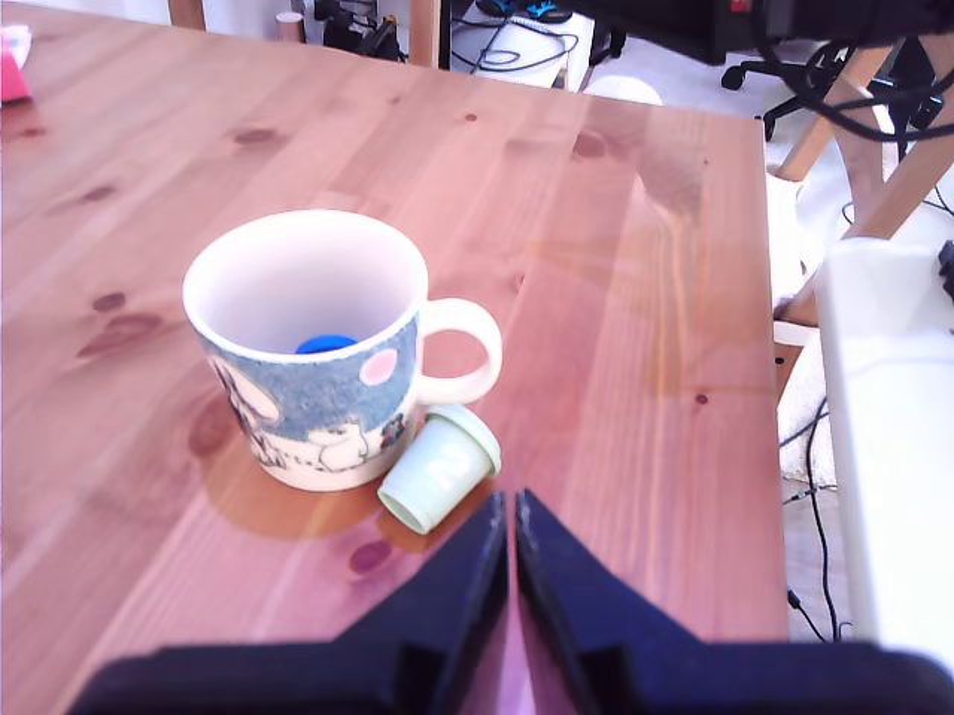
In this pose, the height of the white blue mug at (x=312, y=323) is 3.1 inches.
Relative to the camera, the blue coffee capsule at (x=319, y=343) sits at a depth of 10.5 inches.
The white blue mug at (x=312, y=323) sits 11.5 inches from the camera.
